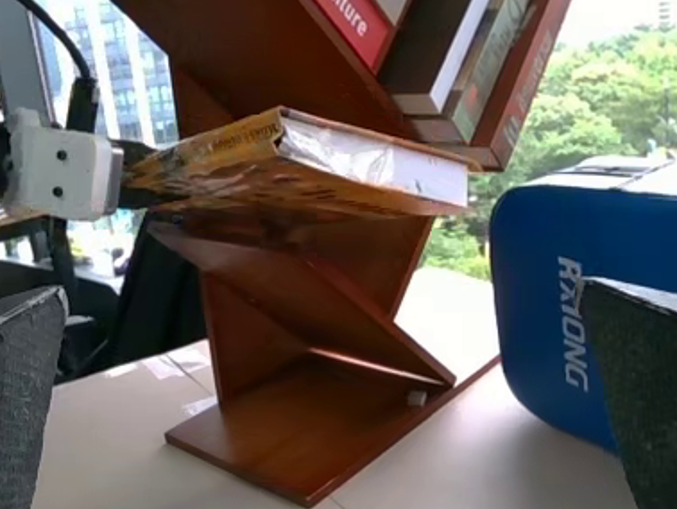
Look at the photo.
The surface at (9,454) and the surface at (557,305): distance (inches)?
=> 15.7 inches
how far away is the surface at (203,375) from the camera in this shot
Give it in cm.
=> 62.7 centimeters
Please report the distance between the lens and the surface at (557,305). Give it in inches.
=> 17.3 inches
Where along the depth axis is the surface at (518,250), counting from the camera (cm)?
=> 45.4 centimeters
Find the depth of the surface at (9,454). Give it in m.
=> 0.076 meters
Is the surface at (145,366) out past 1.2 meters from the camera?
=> No
